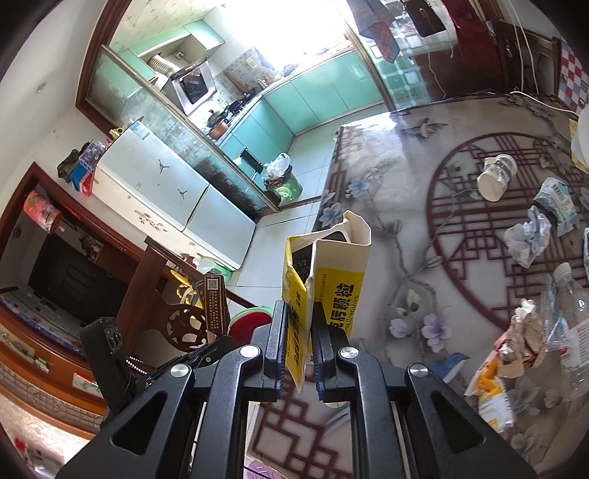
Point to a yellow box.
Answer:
(323, 283)

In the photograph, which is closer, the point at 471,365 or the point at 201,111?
the point at 471,365

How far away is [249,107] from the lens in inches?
86.91

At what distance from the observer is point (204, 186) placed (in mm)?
1696

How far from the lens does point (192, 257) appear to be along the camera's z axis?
189.9 cm

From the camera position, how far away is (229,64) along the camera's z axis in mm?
2398

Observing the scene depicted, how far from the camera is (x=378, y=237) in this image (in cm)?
37.9

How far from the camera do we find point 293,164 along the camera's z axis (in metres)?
2.41

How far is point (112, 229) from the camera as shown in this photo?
59.11 inches

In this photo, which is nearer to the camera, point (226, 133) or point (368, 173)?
point (368, 173)

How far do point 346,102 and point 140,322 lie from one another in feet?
9.18

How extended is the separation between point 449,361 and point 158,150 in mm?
1892

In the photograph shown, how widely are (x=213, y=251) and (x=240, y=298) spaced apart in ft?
3.47

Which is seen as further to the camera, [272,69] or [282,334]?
[272,69]

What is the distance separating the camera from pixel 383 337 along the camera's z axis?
0.28 metres

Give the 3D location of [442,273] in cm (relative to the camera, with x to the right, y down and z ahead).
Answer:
(21.3, 3.5, 27.7)

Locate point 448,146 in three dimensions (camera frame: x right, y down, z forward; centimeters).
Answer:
(33.5, -22.4, 37.4)

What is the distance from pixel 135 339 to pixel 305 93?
280.1 centimetres
